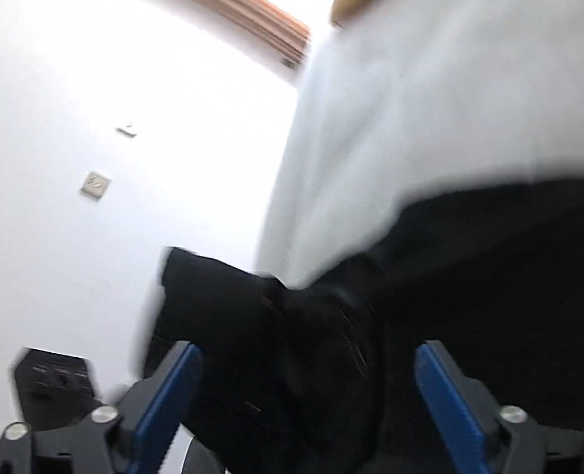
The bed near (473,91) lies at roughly 12 inches from the camera.
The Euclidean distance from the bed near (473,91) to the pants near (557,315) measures 10 inches.
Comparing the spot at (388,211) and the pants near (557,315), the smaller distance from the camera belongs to the pants near (557,315).
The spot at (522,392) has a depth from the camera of 6 inches.
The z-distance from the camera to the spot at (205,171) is 58 inches.
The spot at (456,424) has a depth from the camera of 3 inches.
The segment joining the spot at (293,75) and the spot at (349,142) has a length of 79 inches.
